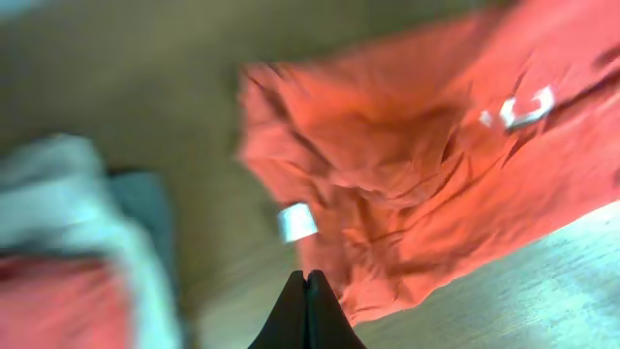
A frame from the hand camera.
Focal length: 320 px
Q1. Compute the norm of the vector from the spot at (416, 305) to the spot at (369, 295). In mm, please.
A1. 52

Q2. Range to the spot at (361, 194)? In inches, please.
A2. 12.5

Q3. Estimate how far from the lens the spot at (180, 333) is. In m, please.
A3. 0.341

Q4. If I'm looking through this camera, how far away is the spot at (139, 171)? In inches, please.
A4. 13.2

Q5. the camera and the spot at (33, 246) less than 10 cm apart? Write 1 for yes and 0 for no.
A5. 0

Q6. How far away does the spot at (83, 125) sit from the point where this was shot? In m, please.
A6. 0.339

